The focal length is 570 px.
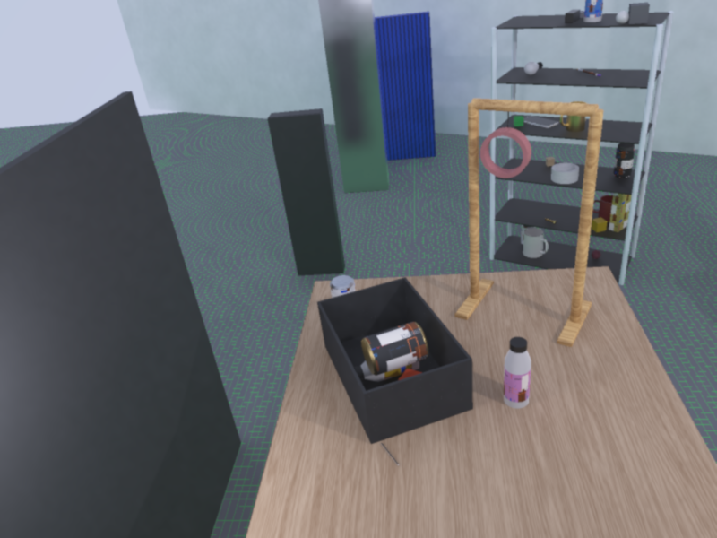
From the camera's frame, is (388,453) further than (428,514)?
Yes

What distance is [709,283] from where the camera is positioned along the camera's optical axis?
91.12 inches

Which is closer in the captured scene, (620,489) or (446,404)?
(620,489)

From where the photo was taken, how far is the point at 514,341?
99.8cm

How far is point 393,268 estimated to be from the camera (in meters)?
2.684

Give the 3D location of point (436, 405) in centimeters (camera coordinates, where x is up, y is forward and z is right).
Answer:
(-24.3, 102.0, 13.9)

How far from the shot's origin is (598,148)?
1019 millimetres

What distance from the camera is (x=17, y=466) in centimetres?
88.0

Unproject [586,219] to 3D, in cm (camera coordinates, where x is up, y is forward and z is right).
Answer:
(9.4, 109.0, 43.2)

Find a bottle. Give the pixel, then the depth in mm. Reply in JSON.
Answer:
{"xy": [517, 374], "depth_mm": 1004}

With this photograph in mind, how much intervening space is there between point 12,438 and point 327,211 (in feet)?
5.828

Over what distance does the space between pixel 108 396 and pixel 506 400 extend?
76.7cm

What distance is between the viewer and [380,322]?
4.172ft

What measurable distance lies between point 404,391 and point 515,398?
0.214m

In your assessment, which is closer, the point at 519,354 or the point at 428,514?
the point at 428,514

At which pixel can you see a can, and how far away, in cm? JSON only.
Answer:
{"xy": [394, 348], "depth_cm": 105.5}

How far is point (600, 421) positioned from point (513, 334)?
10.73 inches

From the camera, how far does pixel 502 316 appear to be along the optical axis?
4.203ft

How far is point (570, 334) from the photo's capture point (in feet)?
3.888
